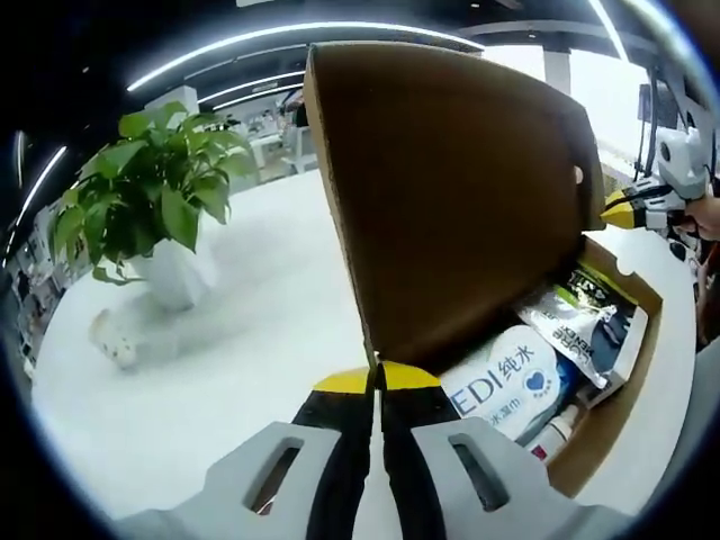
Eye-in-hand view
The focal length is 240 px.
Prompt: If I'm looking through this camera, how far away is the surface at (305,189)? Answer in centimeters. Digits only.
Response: 65.7

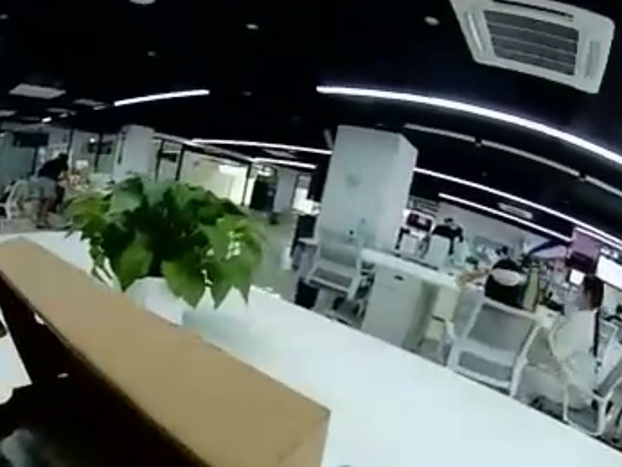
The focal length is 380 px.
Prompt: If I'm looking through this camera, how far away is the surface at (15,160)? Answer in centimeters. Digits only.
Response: 496.8

